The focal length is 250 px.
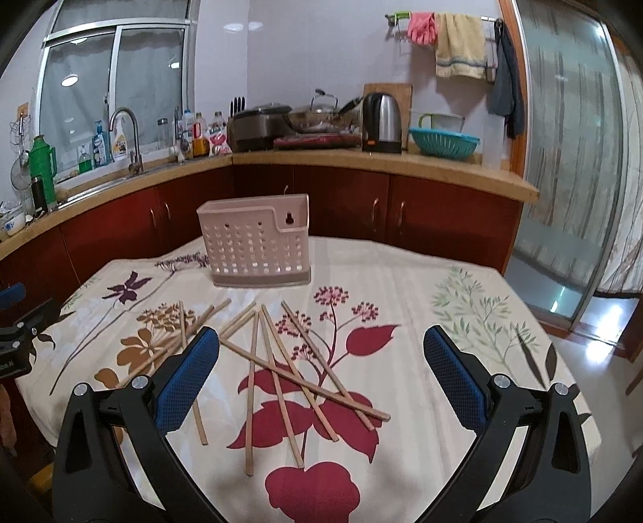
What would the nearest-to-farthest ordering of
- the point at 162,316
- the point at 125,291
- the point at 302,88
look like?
the point at 162,316 → the point at 125,291 → the point at 302,88

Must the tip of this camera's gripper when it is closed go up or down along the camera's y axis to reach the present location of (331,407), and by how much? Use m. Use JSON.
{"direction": "down", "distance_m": 0.123}

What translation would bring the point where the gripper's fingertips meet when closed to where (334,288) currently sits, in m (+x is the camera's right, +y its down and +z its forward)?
(0.020, 0.014, 0.303)

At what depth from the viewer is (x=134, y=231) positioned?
704mm

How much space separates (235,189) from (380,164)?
0.711 meters

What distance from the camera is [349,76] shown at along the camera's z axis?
3.501ft

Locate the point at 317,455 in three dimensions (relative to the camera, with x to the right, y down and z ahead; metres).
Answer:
(-0.005, 0.188, 0.183)

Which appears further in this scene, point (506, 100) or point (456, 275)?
point (506, 100)

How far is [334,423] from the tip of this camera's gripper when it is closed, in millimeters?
159

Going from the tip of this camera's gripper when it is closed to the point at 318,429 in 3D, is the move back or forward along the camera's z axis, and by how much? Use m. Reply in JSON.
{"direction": "forward", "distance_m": 0.080}

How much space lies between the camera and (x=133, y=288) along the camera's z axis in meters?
0.420

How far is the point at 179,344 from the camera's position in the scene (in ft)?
0.998

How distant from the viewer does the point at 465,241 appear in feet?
1.972

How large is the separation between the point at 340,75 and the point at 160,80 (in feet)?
3.937

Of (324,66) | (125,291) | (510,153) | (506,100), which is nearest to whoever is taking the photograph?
(125,291)

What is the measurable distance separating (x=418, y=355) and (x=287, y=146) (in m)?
0.914

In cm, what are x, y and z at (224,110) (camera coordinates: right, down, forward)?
(-57.9, -88.4, 120.4)

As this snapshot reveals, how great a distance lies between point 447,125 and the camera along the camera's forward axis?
2.551 feet

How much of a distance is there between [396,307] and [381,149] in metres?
0.610

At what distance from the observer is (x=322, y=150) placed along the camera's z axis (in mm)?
897

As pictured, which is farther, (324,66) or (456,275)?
(324,66)

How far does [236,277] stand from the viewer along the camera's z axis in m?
0.427

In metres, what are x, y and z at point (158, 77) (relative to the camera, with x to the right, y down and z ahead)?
(-1.093, -1.211, 1.039)

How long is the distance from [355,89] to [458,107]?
551 mm

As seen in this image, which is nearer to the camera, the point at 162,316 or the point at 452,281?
the point at 162,316

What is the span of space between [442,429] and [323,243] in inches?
19.44

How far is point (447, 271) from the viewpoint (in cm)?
47.0
